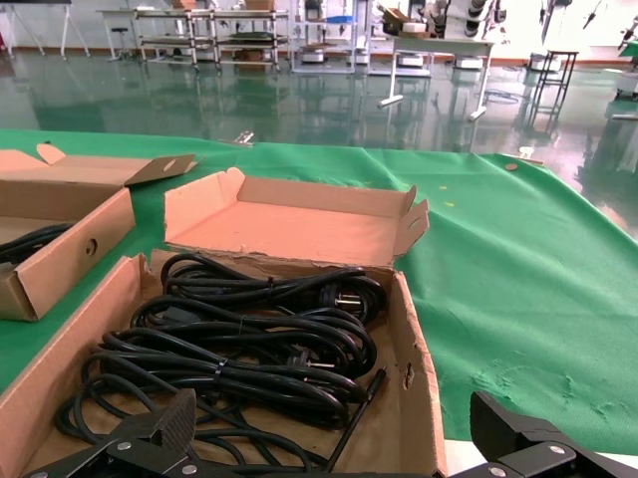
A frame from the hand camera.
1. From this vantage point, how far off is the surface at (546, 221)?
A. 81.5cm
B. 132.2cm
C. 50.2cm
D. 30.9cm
C
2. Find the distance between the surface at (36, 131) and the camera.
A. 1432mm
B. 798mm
B
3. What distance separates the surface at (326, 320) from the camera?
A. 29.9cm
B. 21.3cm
A
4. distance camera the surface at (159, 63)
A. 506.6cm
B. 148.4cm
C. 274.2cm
A
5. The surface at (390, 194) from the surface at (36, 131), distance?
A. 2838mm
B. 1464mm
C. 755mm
C
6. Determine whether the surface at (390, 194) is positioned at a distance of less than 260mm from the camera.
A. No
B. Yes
A
